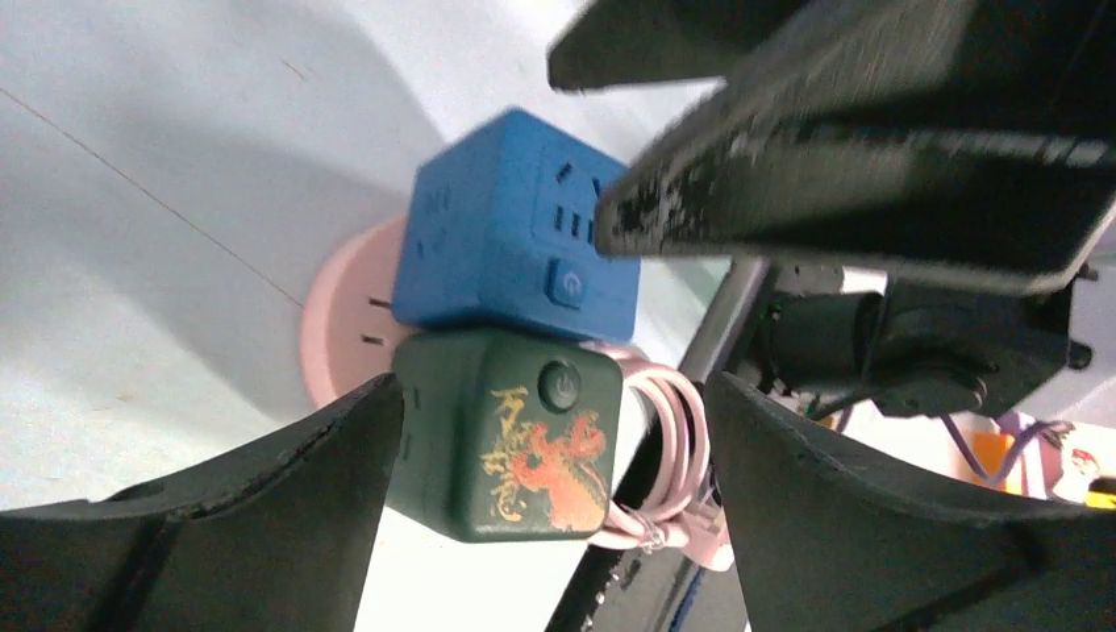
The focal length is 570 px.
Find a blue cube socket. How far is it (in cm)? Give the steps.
Pixel: (502, 263)
Opposite edges: (513, 324), (529, 114)
Apparent span = sqrt((529 - 513)^2 + (324 - 114)^2) = 211 px
True span: about 6.0 cm
Distance from the camera = focal length * true span / apparent span = 570 * 6.0 / 211 = 16.2 cm
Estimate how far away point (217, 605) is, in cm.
6.8
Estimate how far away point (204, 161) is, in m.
0.186
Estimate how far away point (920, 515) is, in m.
0.061
